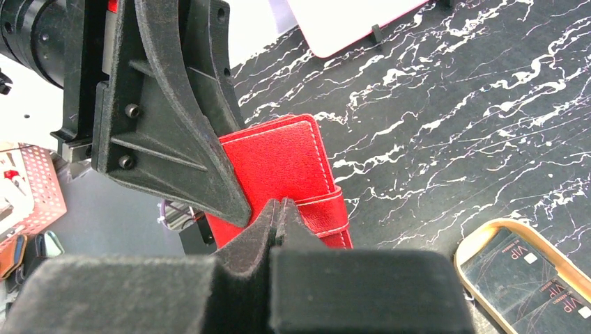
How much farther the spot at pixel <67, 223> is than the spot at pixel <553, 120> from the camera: 9.2 in.
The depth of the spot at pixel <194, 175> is 6.2 in.
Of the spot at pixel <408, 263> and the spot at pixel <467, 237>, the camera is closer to the spot at pixel <408, 263>.
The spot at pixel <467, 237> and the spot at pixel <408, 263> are 16.0 in apart.
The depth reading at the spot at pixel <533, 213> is 15.6 in.
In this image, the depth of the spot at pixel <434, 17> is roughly 22.5 in.
